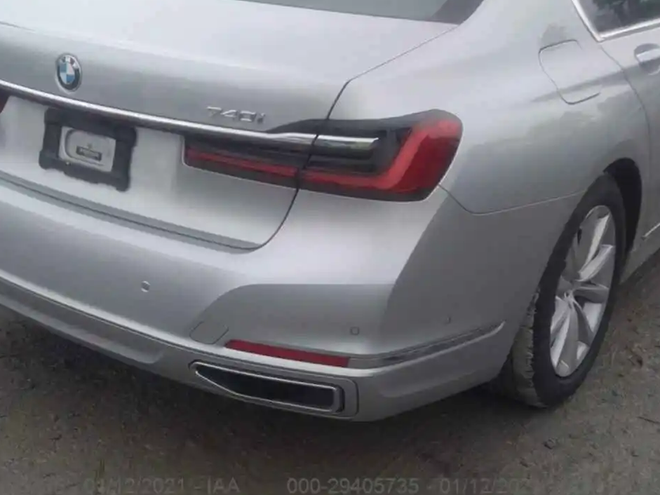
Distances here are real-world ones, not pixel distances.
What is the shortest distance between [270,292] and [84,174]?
61 cm

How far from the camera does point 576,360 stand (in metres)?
3.31

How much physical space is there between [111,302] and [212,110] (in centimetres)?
54

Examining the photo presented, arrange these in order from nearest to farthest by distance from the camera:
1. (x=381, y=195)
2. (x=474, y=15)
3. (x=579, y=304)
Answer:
(x=381, y=195) < (x=474, y=15) < (x=579, y=304)

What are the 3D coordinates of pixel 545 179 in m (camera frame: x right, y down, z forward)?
(0.55, -0.17, 2.72)

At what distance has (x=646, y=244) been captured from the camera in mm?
3675

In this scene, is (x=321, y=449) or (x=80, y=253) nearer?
(x=80, y=253)

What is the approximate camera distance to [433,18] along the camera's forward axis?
2.74 metres

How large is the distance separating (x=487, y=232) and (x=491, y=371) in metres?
0.46

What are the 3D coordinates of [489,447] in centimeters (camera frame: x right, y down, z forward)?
(46, 59, 312)

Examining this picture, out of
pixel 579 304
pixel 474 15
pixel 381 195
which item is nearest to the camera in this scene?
pixel 381 195

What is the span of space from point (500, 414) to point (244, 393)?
1071 millimetres

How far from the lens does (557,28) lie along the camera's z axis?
293 cm

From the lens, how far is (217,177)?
2.42 metres

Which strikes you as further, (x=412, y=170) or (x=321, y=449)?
(x=321, y=449)

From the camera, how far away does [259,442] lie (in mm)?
3074

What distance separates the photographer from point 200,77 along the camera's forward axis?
2.41 meters

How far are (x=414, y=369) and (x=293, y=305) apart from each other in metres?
0.36

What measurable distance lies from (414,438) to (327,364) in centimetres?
84

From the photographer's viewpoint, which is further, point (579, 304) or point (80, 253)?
point (579, 304)

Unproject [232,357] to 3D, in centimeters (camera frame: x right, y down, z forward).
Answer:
(-23, 26, 243)

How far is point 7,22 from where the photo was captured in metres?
2.82

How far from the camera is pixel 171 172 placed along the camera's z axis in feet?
8.09
